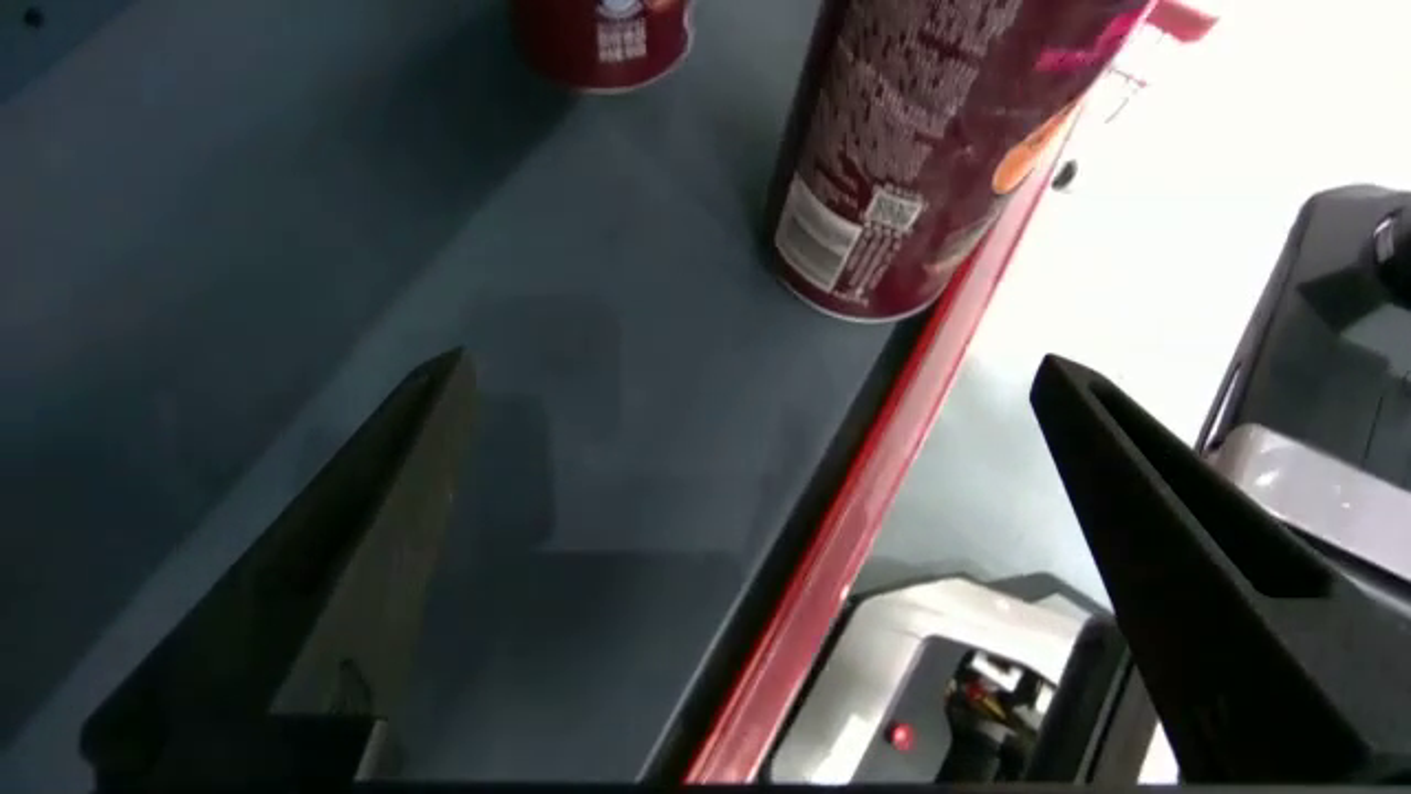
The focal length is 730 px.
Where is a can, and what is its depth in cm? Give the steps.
Pixel: (605, 45)
Edges: (519, 46), (688, 46)
Span in the image = 688 - 519 = 169 px
True span ~ 5.8 cm
Distance from the camera = focal length * true span / span in the image = 730 * 5.8 / 169 = 25.1 cm
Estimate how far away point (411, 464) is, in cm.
9.5
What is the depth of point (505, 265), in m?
0.221
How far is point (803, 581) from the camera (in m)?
0.205
